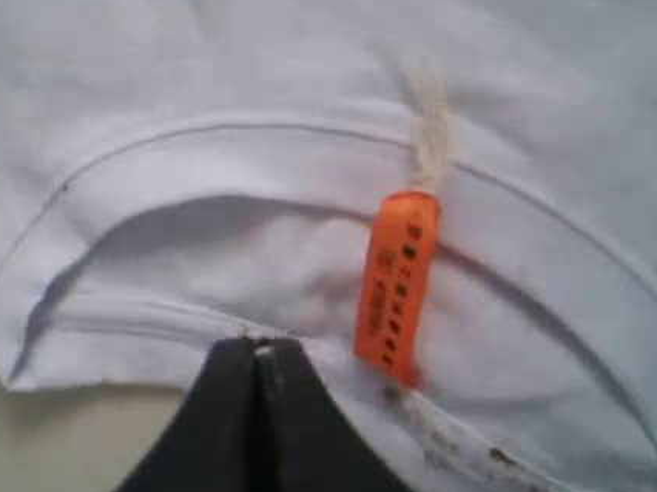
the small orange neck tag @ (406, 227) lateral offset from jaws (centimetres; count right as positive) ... 3.2
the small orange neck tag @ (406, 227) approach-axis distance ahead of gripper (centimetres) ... 4.5
